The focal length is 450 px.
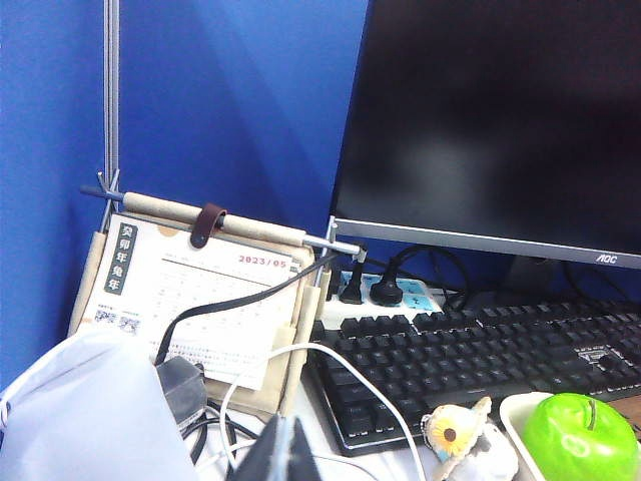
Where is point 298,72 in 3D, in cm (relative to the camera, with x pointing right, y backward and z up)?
(-3.4, -51.8, 19.2)

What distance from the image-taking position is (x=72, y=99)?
380mm

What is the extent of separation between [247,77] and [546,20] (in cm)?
30.3

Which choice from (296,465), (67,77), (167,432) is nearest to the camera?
(296,465)

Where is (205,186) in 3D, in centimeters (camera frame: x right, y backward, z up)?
(-15.1, -55.6, 6.7)

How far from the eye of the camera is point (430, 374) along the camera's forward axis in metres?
0.419

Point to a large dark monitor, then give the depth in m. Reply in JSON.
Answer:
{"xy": [501, 120], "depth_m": 0.415}

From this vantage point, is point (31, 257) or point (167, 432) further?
point (31, 257)

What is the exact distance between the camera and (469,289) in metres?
0.595

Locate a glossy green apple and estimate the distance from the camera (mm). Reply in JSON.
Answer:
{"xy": [579, 439], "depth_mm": 333}

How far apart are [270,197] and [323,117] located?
0.118 meters

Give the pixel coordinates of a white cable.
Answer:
(350, 367)

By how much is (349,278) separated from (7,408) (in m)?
0.363

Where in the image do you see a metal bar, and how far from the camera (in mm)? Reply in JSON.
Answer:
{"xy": [319, 242], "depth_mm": 373}

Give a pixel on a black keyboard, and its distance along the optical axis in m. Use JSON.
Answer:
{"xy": [471, 351], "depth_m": 0.455}

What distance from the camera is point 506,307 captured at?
0.580 metres

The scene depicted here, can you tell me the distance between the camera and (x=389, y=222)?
0.442 meters

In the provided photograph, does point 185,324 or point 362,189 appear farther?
point 362,189

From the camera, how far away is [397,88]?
39.1 centimetres

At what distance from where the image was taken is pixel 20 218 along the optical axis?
306 mm

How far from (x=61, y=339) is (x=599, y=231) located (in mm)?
536

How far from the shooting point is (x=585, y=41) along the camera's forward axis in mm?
397
